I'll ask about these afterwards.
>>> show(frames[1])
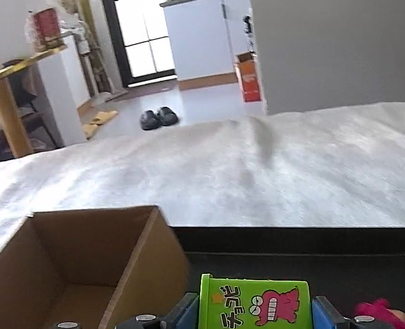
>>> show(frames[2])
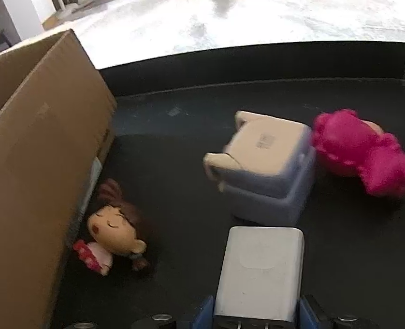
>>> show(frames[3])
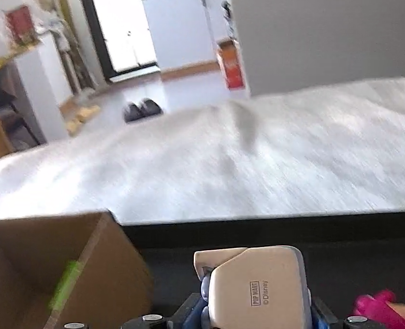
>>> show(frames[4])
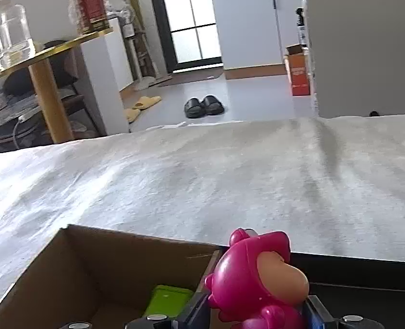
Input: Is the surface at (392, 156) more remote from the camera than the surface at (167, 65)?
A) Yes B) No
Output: B
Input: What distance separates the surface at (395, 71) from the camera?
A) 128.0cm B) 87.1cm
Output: A
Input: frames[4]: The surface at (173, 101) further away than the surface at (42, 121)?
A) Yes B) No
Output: A
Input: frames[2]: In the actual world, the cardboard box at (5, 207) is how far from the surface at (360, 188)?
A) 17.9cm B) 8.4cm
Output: A
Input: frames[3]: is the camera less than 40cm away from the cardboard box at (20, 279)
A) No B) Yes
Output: B
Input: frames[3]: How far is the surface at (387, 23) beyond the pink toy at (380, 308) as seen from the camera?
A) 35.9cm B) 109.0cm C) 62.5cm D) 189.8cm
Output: B
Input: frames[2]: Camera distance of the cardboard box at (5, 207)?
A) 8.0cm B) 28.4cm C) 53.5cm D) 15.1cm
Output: D
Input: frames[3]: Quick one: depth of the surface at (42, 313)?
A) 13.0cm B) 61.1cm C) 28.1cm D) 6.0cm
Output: C
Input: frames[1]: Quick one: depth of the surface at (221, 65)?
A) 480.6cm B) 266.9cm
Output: B
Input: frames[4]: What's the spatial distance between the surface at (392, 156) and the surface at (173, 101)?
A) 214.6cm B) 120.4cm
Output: A
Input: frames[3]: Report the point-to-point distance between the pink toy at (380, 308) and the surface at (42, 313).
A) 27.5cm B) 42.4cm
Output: A
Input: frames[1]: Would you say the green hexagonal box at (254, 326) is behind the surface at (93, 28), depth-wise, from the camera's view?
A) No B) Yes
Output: A
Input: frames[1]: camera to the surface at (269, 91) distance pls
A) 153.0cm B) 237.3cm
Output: A
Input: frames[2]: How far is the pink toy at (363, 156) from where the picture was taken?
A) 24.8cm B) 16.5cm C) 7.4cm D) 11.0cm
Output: B
